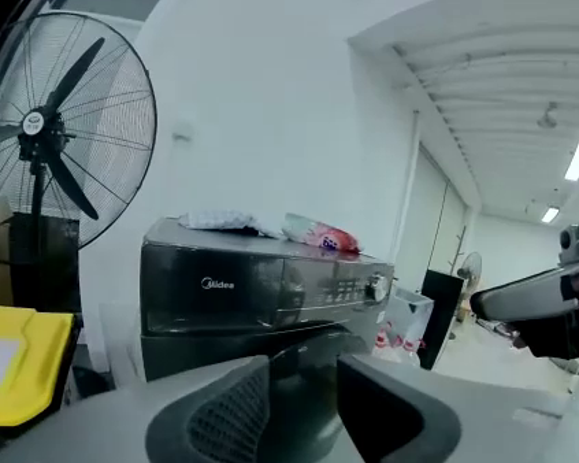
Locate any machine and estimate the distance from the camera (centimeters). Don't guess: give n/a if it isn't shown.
(252, 297), 30.3 cm
